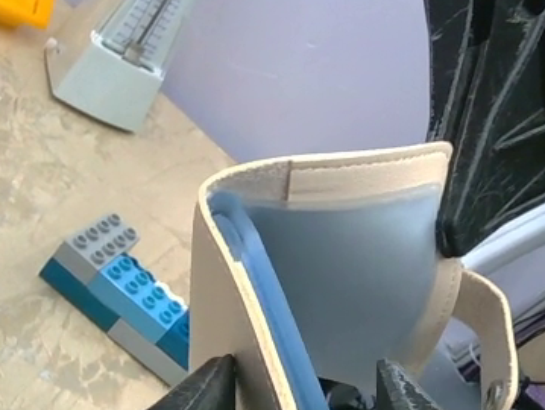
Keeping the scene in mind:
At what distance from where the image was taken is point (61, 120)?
59.4 cm

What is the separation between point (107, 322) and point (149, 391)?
59mm

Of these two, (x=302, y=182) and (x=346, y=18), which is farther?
(x=346, y=18)

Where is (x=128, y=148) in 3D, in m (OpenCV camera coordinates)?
(-0.147, -0.057, 0.640)

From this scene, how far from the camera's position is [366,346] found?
17.0cm

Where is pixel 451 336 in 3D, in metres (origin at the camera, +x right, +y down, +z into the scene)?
(0.262, 0.191, 0.831)

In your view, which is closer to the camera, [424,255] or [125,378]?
[424,255]

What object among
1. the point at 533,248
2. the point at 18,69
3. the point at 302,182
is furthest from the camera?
the point at 18,69

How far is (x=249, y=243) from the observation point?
0.137m

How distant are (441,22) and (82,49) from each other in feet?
1.522

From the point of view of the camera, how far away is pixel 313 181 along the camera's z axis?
14.5 cm

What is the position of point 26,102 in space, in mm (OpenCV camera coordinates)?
(-222, -91, 577)

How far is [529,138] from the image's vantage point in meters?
0.196

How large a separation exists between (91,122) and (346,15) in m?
0.313

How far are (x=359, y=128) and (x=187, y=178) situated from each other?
0.747 ft

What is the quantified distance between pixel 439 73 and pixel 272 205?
0.286 ft

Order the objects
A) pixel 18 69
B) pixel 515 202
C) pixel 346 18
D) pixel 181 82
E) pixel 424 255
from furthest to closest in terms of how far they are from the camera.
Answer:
pixel 181 82 > pixel 346 18 > pixel 18 69 > pixel 515 202 > pixel 424 255

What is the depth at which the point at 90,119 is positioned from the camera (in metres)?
0.627

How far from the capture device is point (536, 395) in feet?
2.624

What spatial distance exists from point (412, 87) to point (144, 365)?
46.5cm

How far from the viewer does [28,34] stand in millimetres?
661

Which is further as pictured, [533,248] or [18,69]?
[18,69]

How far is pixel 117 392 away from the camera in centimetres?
41.3
